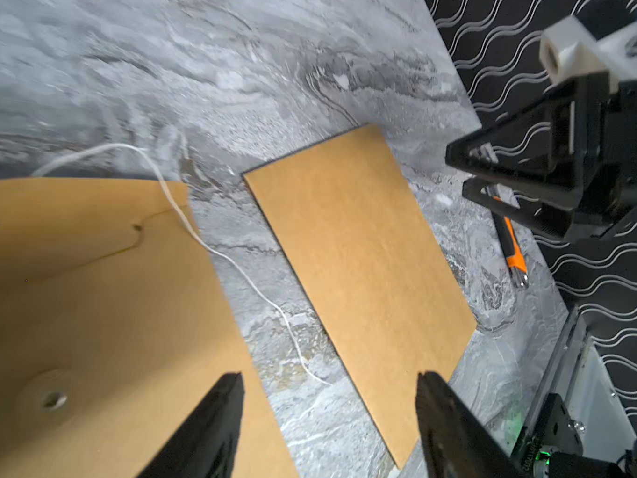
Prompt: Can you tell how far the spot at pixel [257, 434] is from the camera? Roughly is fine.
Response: Depth: 19 cm.

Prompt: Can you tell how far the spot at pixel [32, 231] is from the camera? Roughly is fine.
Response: Depth: 15 cm.

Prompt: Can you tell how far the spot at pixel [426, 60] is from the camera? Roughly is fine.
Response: Depth: 44 cm.

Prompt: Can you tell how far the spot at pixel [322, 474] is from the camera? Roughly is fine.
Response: Depth: 21 cm.

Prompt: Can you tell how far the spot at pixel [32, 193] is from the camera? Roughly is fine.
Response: Depth: 14 cm.

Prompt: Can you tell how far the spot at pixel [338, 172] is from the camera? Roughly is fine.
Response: Depth: 28 cm.

